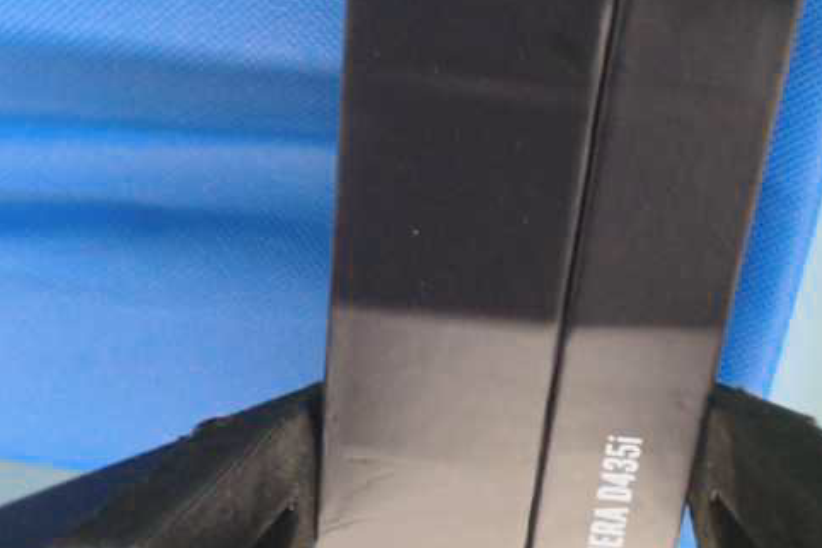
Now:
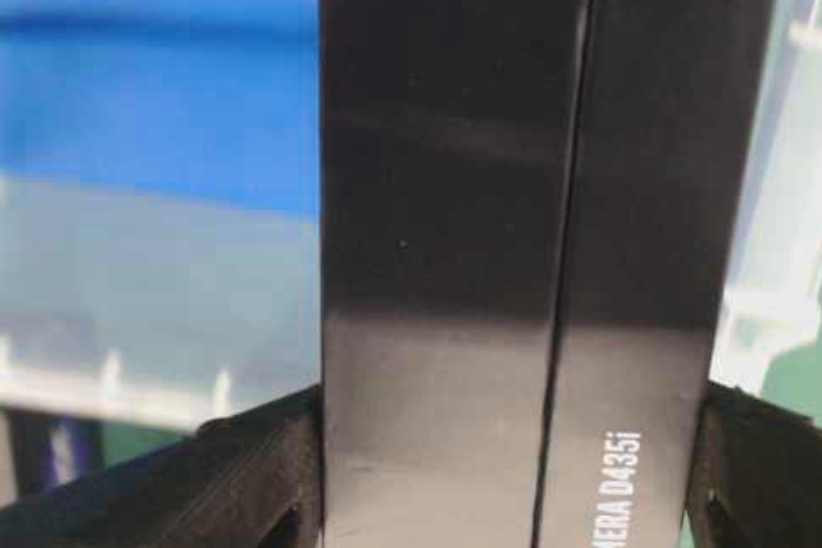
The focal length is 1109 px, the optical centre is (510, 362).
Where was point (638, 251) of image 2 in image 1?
moved
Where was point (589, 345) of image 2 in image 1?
moved
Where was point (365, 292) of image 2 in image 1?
moved
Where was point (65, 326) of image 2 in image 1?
out of view
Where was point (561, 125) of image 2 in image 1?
moved
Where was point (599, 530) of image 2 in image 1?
moved
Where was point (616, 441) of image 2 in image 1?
moved
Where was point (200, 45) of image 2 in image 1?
[5, 240]
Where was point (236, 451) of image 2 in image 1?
on the gripper
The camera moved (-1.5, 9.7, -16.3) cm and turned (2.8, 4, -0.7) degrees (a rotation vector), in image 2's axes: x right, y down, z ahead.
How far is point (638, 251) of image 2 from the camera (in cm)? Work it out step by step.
Match in image 1: it moved, so can't triangulate
Estimated depth ≈ 13.0 cm
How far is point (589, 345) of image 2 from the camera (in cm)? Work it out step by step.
Match in image 1: it moved, so can't triangulate
Estimated depth ≈ 13.5 cm
